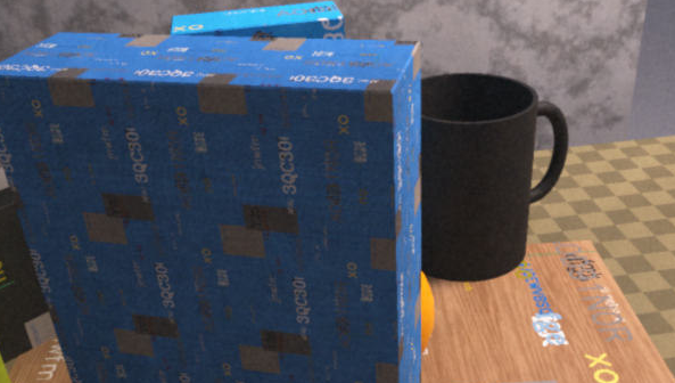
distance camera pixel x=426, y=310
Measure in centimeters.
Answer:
37.5
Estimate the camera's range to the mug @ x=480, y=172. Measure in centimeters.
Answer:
43.9
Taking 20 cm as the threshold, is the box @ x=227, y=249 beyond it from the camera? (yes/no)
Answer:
yes
